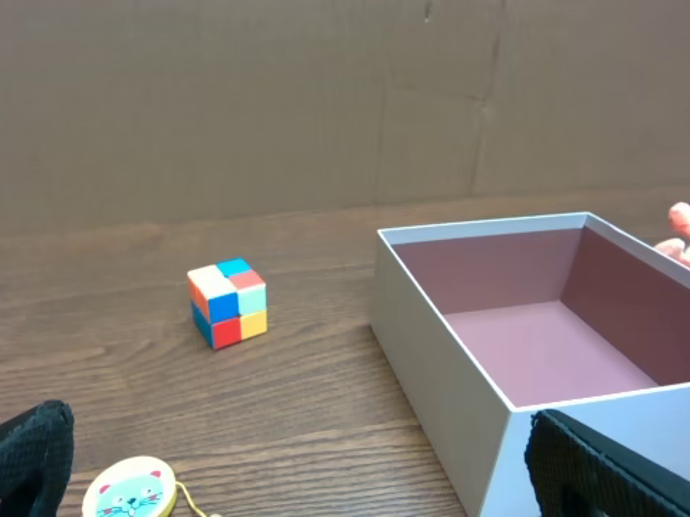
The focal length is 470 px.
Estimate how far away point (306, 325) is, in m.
0.41
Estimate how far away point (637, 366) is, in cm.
36.1
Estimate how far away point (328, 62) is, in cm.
54.5
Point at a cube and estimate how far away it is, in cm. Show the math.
Location: (226, 285)
Endpoints: (219, 264), (240, 341)
Size in pixels = √((240 - 219)² + (341 - 264)²) = 80 px
Physical size ≈ 6.7 cm
Distance = focal length × physical size / size in pixels = 470 × 6.7 / 80 = 39.4 cm
